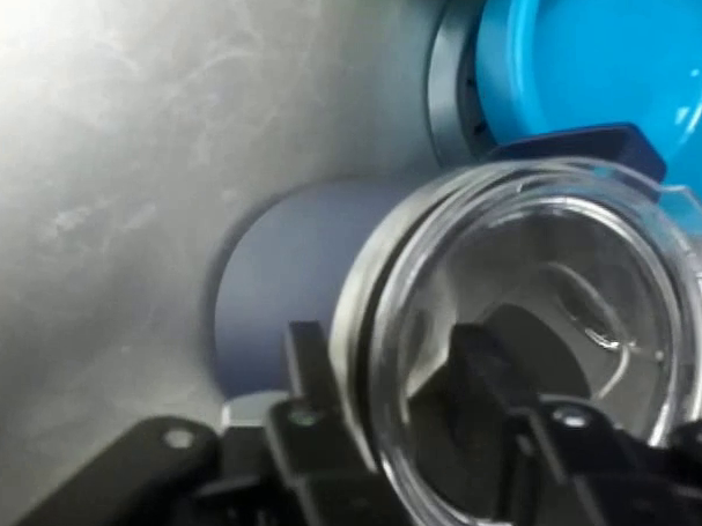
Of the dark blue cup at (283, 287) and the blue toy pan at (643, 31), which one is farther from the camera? the blue toy pan
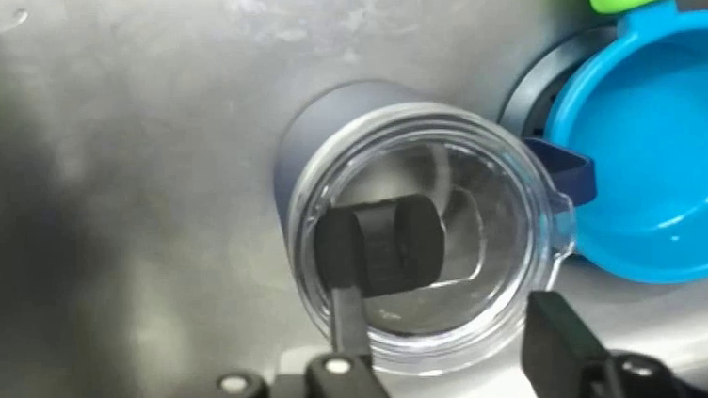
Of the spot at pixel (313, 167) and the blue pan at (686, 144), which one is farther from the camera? the blue pan at (686, 144)
